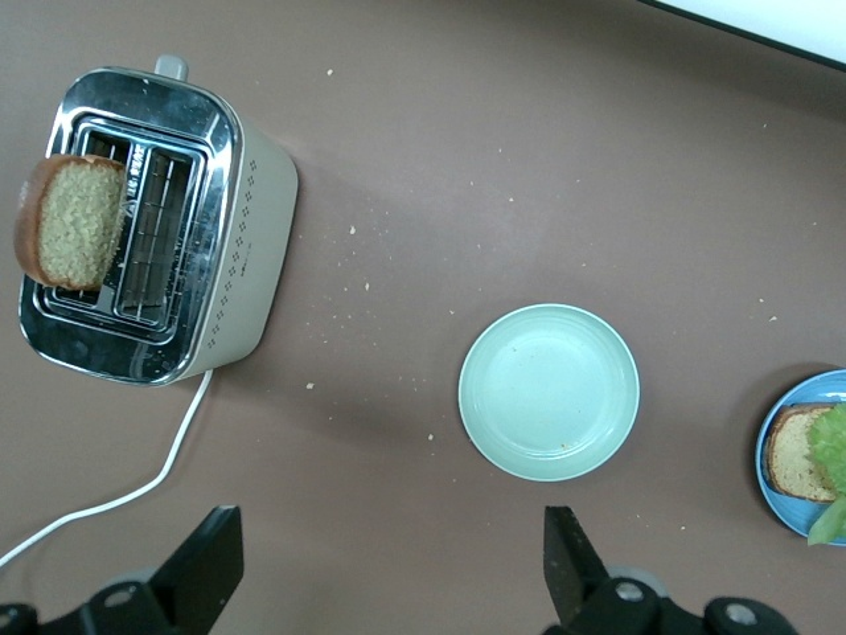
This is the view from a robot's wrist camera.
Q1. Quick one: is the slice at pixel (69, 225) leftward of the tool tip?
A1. Yep

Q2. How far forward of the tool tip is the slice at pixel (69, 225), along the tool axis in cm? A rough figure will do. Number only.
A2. 23

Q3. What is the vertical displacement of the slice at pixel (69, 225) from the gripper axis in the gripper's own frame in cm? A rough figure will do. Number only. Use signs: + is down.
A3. -12

